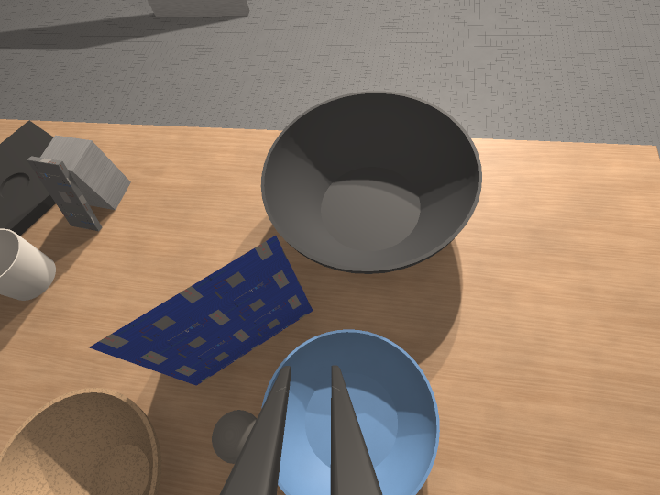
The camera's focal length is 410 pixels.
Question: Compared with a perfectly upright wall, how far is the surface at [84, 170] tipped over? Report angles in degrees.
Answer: 0

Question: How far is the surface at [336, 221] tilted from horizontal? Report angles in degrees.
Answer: 0

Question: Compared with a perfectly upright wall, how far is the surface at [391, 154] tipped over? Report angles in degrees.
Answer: 47

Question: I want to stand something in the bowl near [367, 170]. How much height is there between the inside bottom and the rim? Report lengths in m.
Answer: 0.067

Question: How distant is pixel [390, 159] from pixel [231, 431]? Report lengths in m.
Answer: 0.331

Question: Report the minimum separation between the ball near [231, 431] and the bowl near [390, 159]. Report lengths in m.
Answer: 0.146

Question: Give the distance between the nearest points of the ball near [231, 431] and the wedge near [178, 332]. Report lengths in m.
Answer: 0.046

